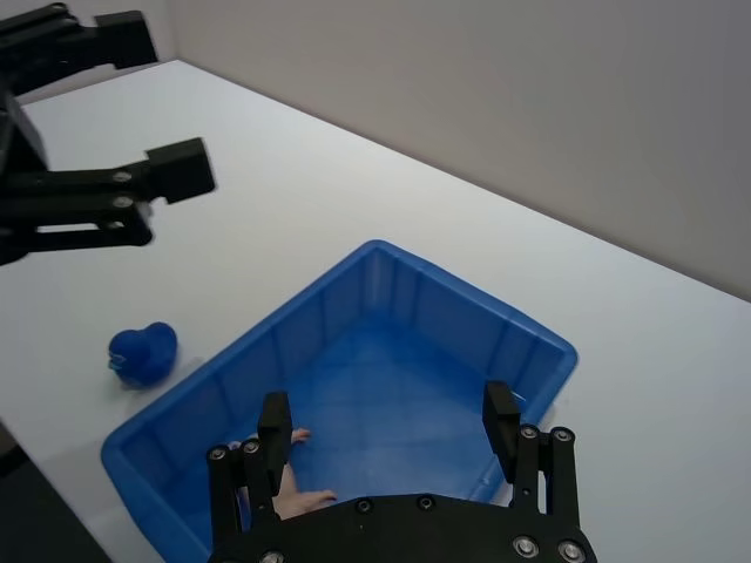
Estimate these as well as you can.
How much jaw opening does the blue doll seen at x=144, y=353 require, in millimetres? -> 47 mm, roughly.
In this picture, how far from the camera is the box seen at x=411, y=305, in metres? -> It's roughly 0.380 m from the lens.
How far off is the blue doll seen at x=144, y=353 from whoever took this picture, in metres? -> Close to 0.339 m.
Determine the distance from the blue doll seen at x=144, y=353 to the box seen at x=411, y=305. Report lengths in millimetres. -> Just about 206 mm.
